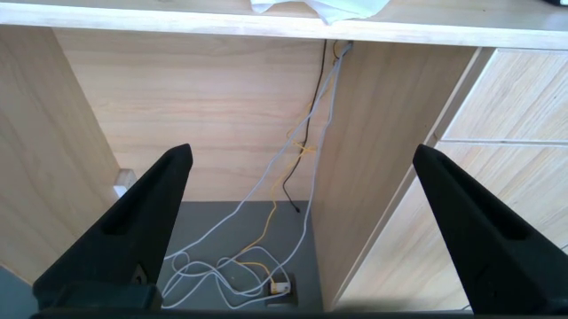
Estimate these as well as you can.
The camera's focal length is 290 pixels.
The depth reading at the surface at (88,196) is 88.4 cm.
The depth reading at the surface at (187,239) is 115.1 cm.
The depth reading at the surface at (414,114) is 44.4 cm.
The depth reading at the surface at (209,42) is 77.7 cm.
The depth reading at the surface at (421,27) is 27.0 cm.
